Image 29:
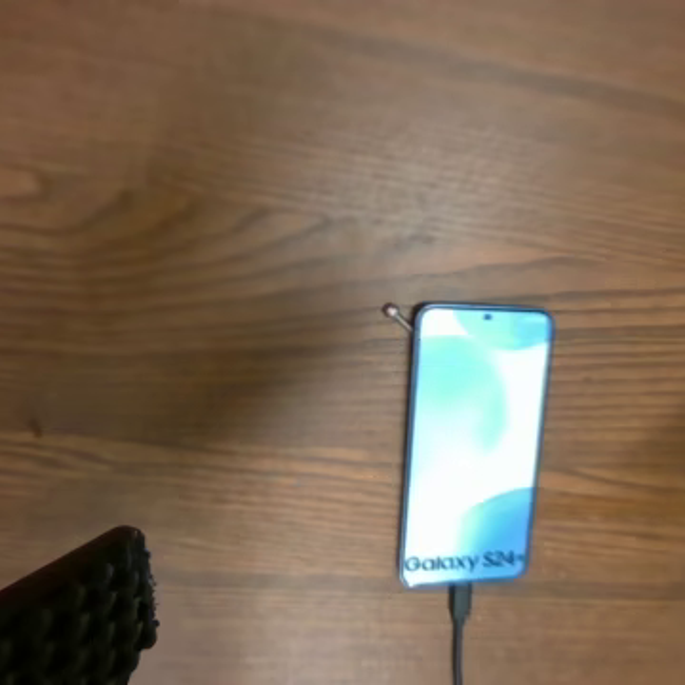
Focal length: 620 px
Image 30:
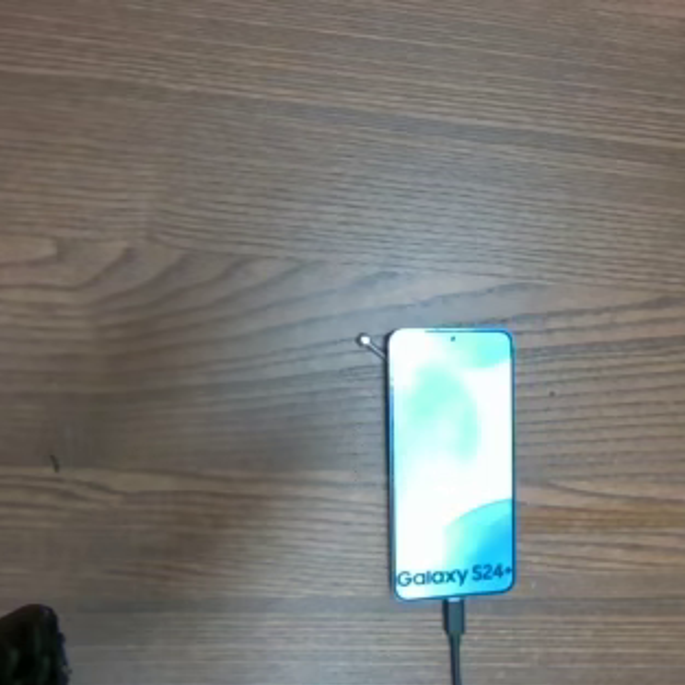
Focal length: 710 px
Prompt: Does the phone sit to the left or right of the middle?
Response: Right.

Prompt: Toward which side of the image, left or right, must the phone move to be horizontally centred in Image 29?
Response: Left.

